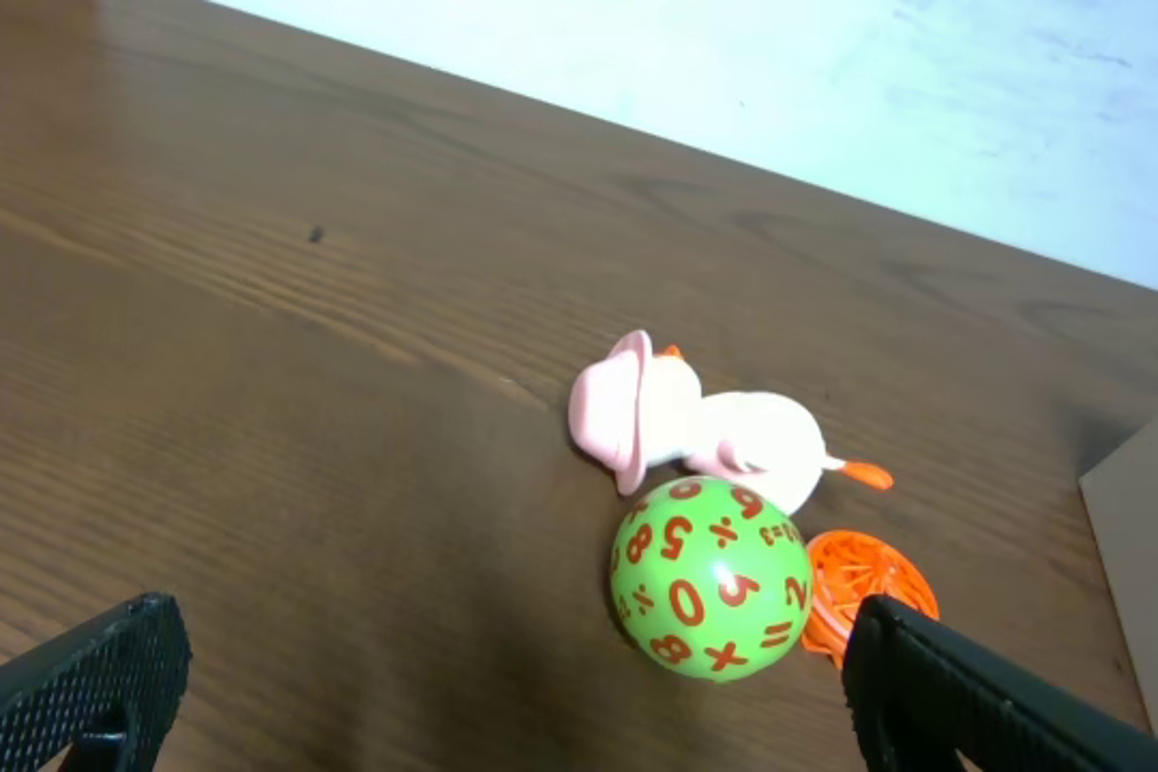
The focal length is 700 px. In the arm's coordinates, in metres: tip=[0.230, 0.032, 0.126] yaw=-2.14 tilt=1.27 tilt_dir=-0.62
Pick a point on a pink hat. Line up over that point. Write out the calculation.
Pink hat: pixel (610, 408)
Going straight down, the gripper lands: below the picture
Error right in the picture ≈ 0.063 m
Error up in the picture ≈ 0.153 m
Picture right, in the arm's axes = (cos(yaw), sin(yaw)) = (cos(-2.14), sin(-2.14)) = (-0.539, -0.842)
Picture up, in the arm's axes = (-sin(yaw), cos(yaw)) = (0.842, -0.539)
Move = error right × picture right + error up × picture up = 0.063 × (-0.539, -0.842) + 0.153 × (0.842, -0.539) = (0.095, -0.136) m
Target = tip + move = (0.230, 0.032) + (0.095, -0.136) = (0.325, -0.104) m
Length of the move = √(0.095² + (-0.136)²) = 0.166 m
Lined up before the move (within 0.02 m)? 0.166 ≥ 0.02, so no
